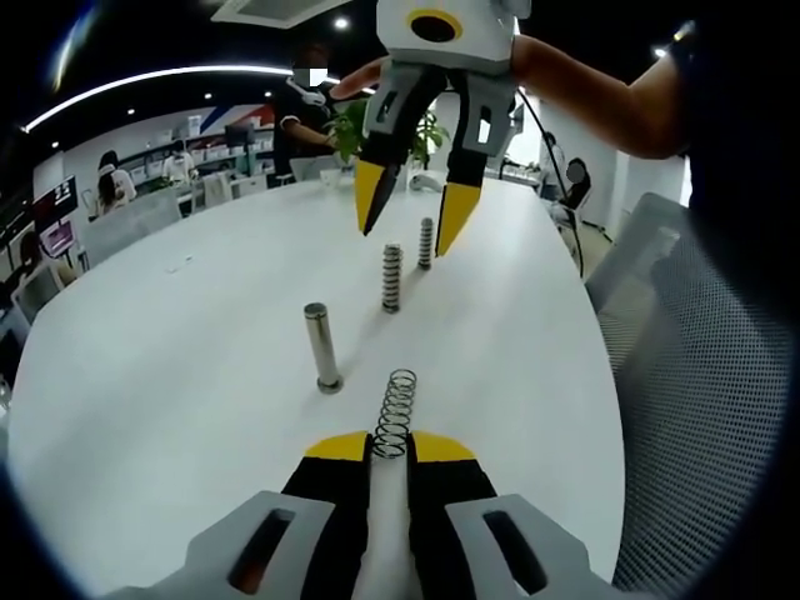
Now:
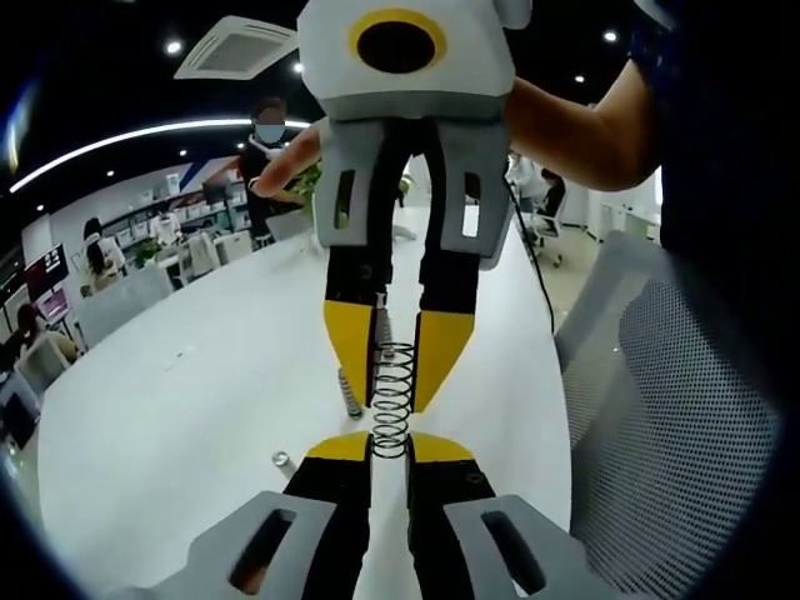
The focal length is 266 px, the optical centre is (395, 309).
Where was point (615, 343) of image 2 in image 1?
[648, 286]
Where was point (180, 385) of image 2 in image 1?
[184, 281]
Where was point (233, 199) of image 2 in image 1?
[253, 145]
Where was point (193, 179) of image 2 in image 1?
[215, 122]
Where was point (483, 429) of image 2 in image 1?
[529, 336]
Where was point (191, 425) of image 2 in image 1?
[190, 314]
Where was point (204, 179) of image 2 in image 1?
[227, 123]
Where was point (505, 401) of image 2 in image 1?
[547, 318]
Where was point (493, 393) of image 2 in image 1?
[534, 309]
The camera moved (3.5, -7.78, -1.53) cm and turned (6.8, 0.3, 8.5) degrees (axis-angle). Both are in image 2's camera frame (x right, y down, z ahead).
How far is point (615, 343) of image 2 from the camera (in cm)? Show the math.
In image 1: (648, 286)
Lens distortion: too large to triangulate
Estimated depth ≈ 20.7 cm
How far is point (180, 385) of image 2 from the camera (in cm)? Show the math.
In image 1: (184, 281)
Lens distortion: too large to triangulate
Estimated depth ≈ 29.2 cm
